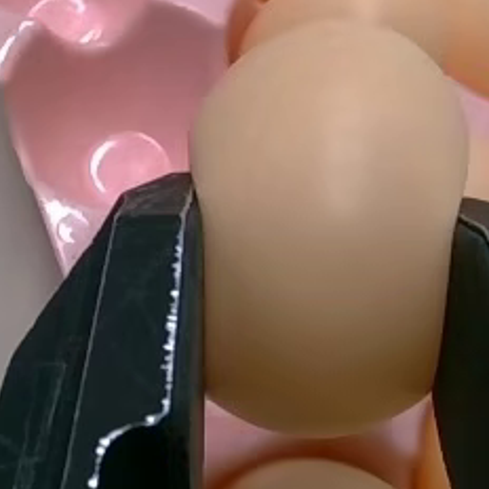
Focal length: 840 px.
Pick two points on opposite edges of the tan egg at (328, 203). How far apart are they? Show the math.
Real size ≈ 4.6 cm
Edges: (328, 22), (328, 435)
Size in pixels = 435 − 22 = 413 px
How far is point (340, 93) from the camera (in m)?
0.087
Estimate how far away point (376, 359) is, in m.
0.082
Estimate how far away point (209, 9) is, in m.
0.179
